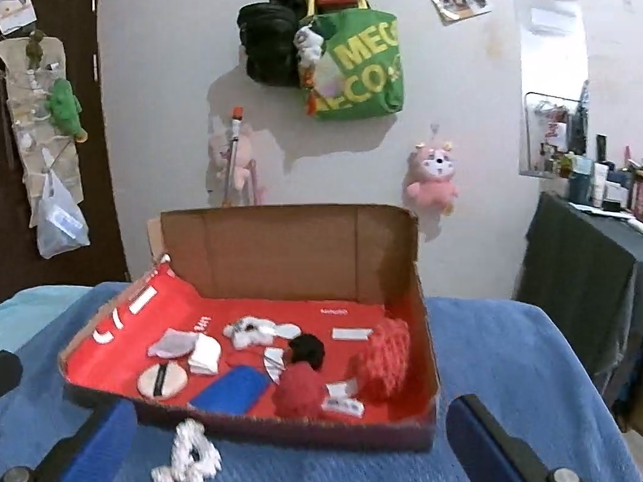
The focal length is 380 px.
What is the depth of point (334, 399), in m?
0.309
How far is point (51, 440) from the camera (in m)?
0.296
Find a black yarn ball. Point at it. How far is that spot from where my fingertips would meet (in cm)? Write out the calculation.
Where the fingertips would meet: at (292, 394), depth ≈ 12.9 cm
Black yarn ball: at (304, 347), depth ≈ 38.3 cm
Ahead = object depth - fingertip depth = 38.3 - 12.9 = 25.4 cm
Right of the fingertips ≈ 1.4 cm
Down from the fingertips ≈ 2.2 cm
Distance = √(ahead² + right² + down²) = √(25.4² + 1.4² + 2.2²) = 25.5 cm
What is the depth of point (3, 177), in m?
1.011
